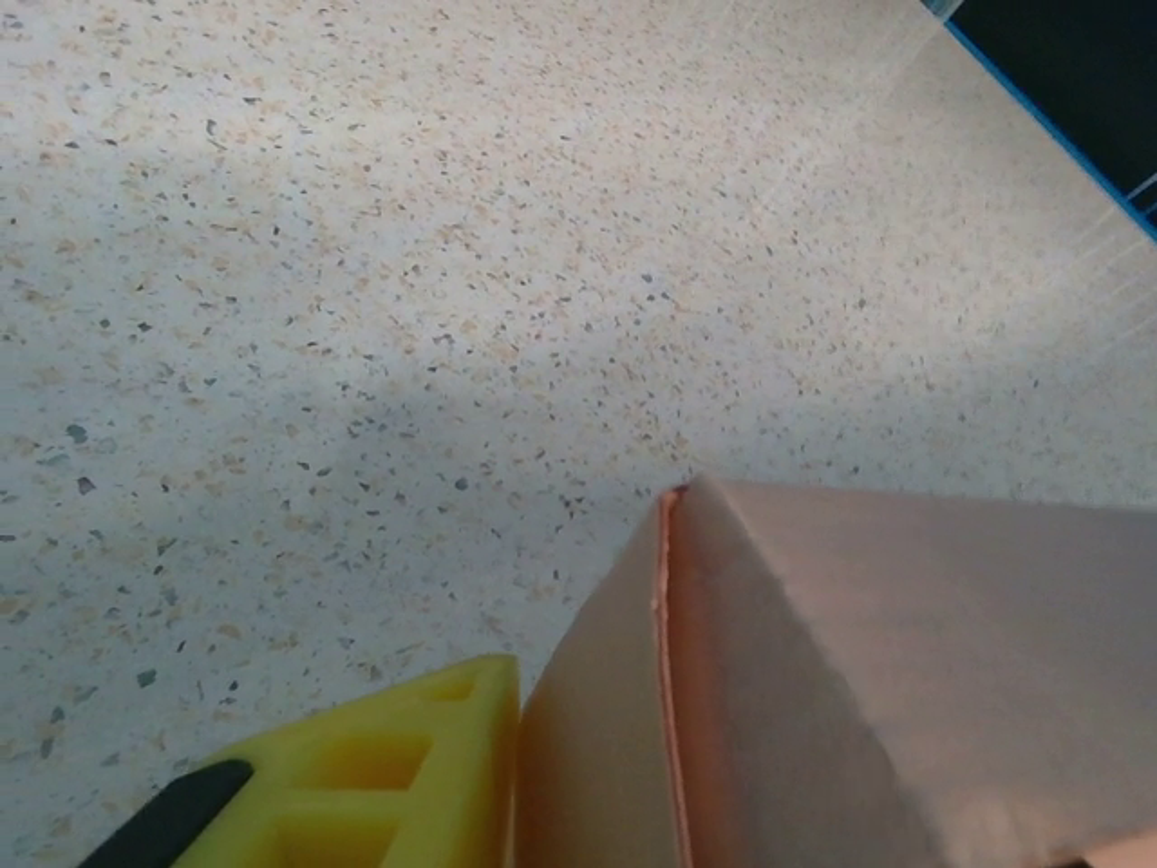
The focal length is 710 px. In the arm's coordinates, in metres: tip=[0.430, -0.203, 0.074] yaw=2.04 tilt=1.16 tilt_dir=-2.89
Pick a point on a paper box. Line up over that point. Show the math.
Paper box: pixel (805, 677)
Going straight down, the gripper lands at: (587, 691)
Offset right in the picture ≈ 0.002 m
Offset up in the picture ≈ -0.009 m
Picture right, in the arm's axes = (cos(yaw), sin(yaw)) = (cos(2.04), sin(2.04)) = (-0.452, 0.892)
Picture up, in the arm's axes = (-sin(yaw), cos(yaw)) = (-0.892, -0.452)
Move = offset right · picture right + offset up · picture up = 0.002 · (-0.452, 0.892) + (-0.009) · (-0.892, -0.452) = (0.007, 0.006) m
New position = tip + move = (0.430, -0.203) + (0.007, 0.006) = (0.437, -0.197) m
Distance to move = √(0.007² + 0.006²) = 0.009 m
Lined up already (within 0.02 m)? 0.009 < 0.02, so yes
